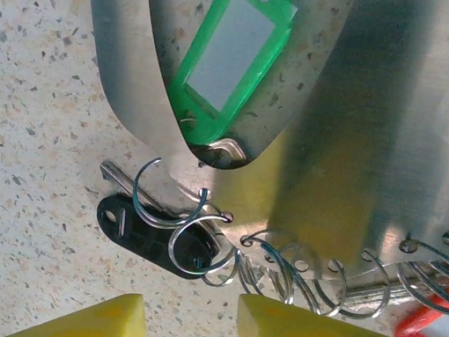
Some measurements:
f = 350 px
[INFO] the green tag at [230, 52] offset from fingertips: Right by 0.01 meters; up by 0.06 meters; forward by 0.03 meters
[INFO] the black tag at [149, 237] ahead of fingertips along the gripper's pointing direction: 0.04 meters
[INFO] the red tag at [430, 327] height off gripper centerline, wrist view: Down by 0.01 meters
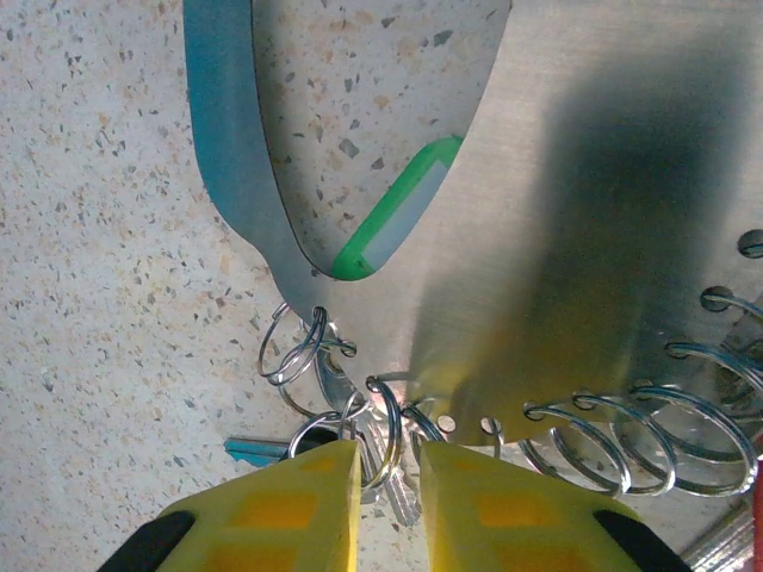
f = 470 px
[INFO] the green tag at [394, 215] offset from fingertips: Right by 0.00 meters; up by 0.04 meters; forward by 0.03 meters
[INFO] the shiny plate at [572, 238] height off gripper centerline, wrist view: Up by 0.04 meters
